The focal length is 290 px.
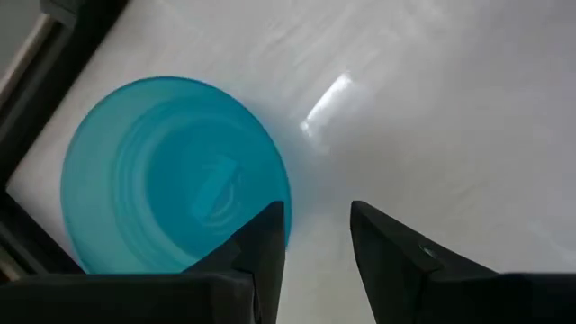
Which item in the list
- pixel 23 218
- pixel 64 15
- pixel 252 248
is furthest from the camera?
pixel 23 218

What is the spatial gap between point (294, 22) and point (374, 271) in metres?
0.137

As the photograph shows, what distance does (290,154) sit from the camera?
166 mm

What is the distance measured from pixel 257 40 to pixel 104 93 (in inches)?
4.20

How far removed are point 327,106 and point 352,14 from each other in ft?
0.165

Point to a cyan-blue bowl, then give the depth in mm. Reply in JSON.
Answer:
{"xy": [171, 175], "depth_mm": 178}

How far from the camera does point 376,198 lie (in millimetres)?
158

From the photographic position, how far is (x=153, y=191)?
0.591 feet

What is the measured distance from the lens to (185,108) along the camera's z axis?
0.559 ft

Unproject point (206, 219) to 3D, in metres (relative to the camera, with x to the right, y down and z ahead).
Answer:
(-0.051, 0.033, 0.176)

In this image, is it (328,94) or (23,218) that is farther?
(23,218)

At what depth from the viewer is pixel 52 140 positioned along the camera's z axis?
0.197 meters

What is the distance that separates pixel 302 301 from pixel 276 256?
100 millimetres

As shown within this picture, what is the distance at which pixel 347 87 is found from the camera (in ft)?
0.519

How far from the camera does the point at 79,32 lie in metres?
0.179

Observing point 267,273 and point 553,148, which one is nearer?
point 267,273

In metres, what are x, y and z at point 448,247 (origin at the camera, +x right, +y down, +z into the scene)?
(0.083, 0.043, 0.152)

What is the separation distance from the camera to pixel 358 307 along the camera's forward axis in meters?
0.163
